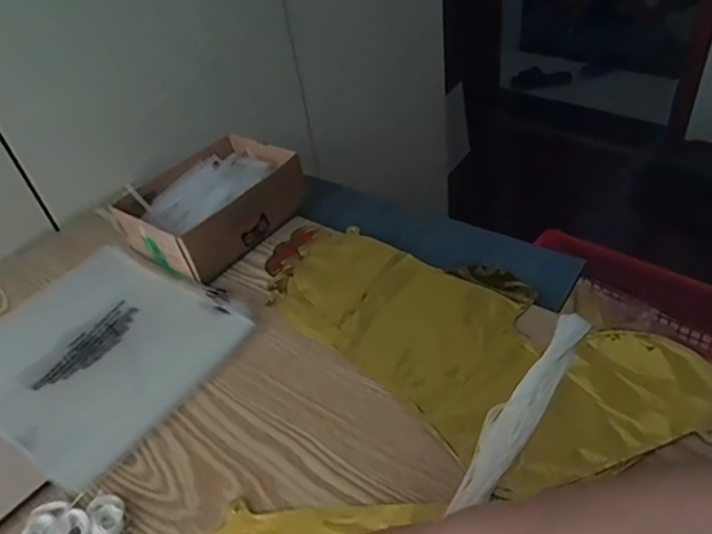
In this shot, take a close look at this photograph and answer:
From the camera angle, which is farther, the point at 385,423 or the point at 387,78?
the point at 387,78

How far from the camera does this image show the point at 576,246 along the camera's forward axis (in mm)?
1020

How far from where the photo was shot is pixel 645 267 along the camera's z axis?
935 millimetres

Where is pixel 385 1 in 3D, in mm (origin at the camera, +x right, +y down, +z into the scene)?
(67, -587, 1258)

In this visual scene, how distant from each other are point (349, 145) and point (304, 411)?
1.102 meters

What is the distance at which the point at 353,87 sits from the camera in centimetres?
141.2

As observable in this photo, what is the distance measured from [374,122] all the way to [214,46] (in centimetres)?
59.6

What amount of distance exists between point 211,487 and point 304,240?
300 millimetres

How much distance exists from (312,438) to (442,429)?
0.108m

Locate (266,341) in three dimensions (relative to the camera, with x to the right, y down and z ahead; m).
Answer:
(-0.086, 0.072, 0.560)

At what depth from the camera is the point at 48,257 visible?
2.378 feet

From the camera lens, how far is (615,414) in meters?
0.443

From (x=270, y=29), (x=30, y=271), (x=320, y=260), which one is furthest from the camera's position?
(x=270, y=29)

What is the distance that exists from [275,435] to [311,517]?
0.081m

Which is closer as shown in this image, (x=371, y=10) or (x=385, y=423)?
(x=385, y=423)

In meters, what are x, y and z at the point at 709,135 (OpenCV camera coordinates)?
(1.297, -0.484, 2.006)

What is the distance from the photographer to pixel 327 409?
49.5 centimetres

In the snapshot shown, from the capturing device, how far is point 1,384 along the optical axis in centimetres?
55.4

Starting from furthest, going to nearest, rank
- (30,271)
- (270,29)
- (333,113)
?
(333,113), (270,29), (30,271)

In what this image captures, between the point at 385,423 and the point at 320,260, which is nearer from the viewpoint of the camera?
the point at 385,423

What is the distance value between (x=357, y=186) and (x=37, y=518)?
1.219m

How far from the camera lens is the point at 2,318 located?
621 millimetres

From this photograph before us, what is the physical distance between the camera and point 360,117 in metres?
1.460
